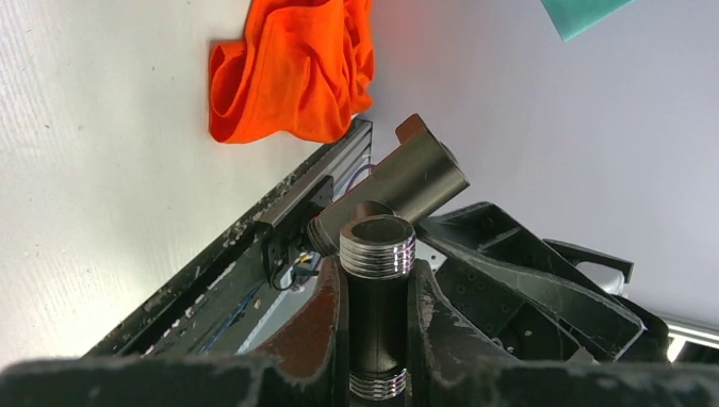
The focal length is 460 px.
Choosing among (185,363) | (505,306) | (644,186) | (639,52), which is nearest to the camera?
(185,363)

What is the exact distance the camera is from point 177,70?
1.157ft

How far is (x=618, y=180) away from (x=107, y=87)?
0.760 metres

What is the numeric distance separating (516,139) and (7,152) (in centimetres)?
71.0

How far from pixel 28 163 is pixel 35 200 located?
0.022 m

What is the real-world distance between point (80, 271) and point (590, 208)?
0.772 metres

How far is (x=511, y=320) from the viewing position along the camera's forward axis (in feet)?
0.830

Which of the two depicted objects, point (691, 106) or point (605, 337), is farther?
point (691, 106)

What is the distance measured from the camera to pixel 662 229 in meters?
0.772

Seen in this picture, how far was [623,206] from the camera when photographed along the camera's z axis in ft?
2.544

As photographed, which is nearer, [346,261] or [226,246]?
[346,261]

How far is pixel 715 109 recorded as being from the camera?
657mm

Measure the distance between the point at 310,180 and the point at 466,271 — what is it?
40.3 centimetres

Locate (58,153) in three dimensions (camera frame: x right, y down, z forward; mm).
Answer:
(-173, -28, 273)

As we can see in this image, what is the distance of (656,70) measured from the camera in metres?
0.662

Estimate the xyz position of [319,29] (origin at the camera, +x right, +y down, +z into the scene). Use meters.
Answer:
(-0.040, -0.174, 0.463)

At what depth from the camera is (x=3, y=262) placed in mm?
257

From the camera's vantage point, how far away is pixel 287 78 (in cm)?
46.1

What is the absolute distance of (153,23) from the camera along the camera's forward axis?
1.052ft

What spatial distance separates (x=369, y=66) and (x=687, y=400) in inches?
27.61

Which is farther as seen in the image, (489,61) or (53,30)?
(489,61)

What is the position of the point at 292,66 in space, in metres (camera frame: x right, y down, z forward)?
(-0.067, -0.138, 0.470)

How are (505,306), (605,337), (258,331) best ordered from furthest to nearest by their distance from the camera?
(258,331) → (505,306) → (605,337)
